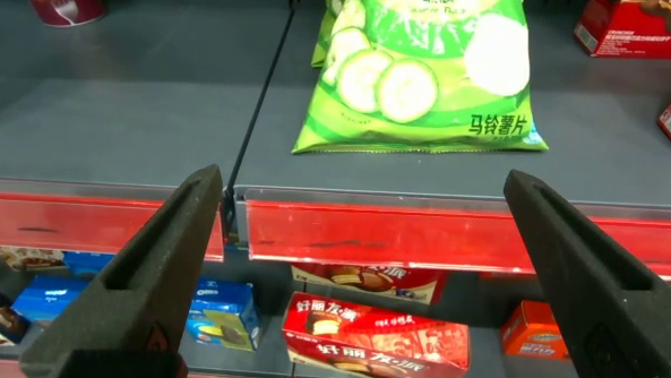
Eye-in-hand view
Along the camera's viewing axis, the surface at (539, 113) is 27.8 cm out.
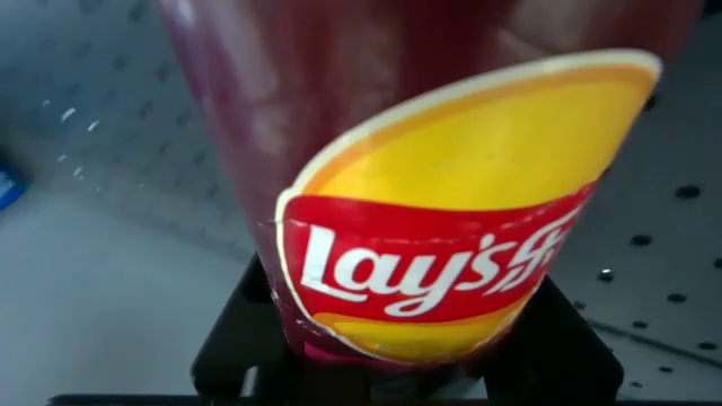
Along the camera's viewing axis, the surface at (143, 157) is 20.9 cm out.
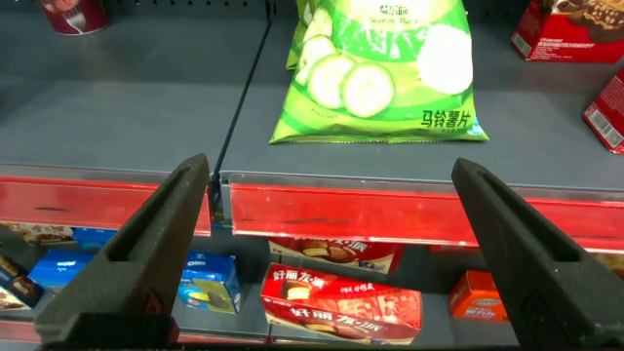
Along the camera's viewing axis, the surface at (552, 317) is 7.1 cm out.
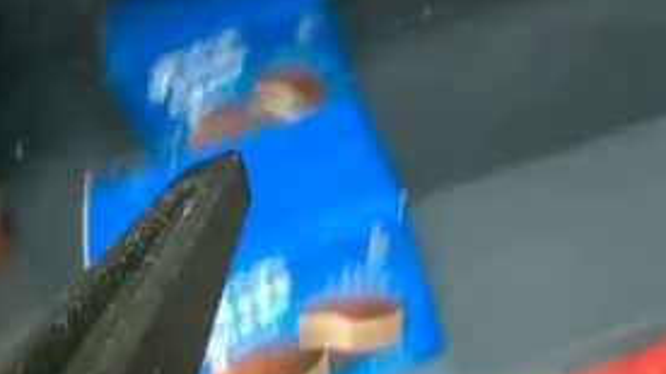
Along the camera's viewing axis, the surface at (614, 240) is 35.0 cm out.
